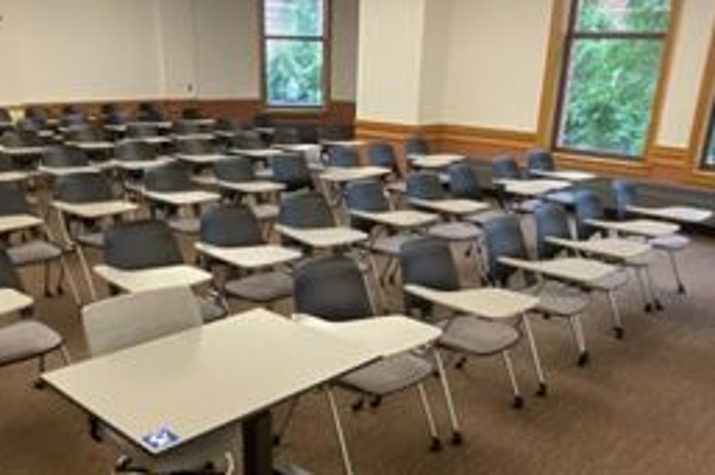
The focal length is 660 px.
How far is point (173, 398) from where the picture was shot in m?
1.98

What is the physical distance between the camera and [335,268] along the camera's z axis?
3.20 metres

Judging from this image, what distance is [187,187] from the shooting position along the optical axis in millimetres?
5851

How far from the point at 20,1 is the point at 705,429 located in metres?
11.2

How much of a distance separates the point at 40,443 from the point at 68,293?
2195mm

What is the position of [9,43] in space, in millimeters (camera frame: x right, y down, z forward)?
(-5527, -3038, 10678)

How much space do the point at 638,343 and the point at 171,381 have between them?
3.52 meters

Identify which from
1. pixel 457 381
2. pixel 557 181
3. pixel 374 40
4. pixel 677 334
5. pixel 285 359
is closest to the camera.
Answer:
pixel 285 359

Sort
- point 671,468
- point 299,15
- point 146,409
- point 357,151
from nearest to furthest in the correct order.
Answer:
point 146,409, point 671,468, point 357,151, point 299,15

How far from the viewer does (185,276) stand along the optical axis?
3.49m

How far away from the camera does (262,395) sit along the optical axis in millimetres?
2013

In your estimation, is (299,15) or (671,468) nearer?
(671,468)

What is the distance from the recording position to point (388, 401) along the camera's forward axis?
11.8 ft

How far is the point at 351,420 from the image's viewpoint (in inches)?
133

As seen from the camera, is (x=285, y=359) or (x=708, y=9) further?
(x=708, y=9)

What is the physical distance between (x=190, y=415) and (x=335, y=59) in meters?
11.1

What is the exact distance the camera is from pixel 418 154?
8.08m

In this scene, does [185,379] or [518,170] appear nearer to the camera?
[185,379]

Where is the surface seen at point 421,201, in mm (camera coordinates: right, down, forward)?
(530, -280, 5640)

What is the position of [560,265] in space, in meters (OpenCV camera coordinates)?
(1.23, 0.19, 4.05)

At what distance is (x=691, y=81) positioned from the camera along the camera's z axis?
7.53m

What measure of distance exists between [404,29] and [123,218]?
16.6 feet

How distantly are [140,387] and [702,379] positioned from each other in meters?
3.44
